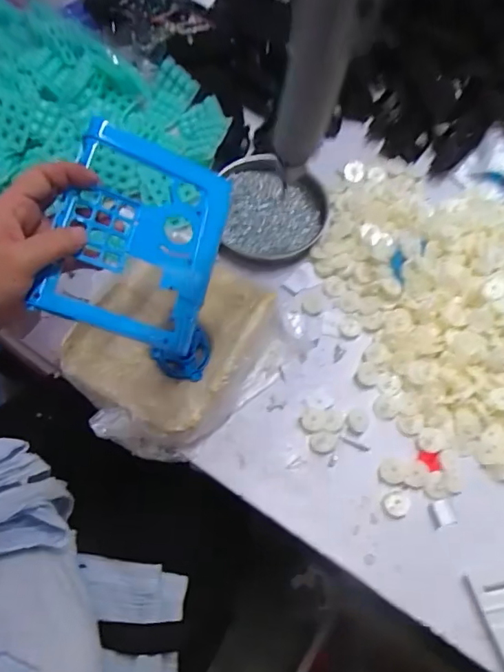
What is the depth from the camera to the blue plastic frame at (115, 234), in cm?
41.6
